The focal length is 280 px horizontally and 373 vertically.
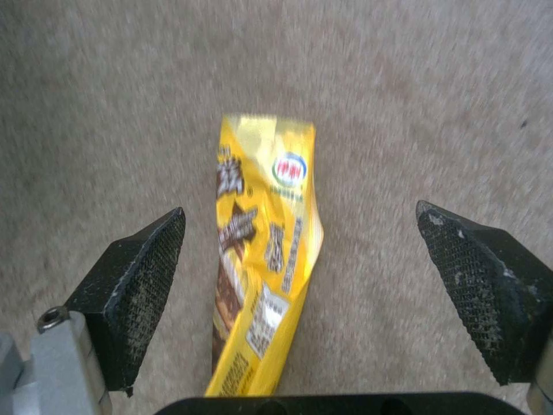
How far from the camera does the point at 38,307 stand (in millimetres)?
192

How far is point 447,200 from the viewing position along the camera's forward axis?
0.772ft

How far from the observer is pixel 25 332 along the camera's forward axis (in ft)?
0.618

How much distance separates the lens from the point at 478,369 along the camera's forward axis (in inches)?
8.34

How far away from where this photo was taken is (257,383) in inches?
6.49

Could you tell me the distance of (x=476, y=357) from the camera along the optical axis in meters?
0.213

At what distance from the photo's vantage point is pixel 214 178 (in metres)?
0.217

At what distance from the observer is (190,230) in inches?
8.26

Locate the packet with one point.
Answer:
[259, 271]
